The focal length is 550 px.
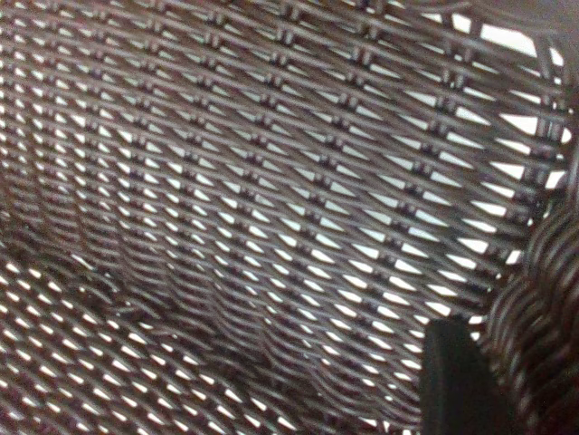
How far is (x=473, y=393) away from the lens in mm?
93

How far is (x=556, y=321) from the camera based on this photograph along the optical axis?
0.123 metres

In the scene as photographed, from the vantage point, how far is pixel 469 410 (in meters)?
0.089

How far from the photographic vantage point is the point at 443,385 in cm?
9.9

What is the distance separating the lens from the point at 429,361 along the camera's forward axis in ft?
0.390

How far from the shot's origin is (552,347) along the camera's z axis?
0.124 m
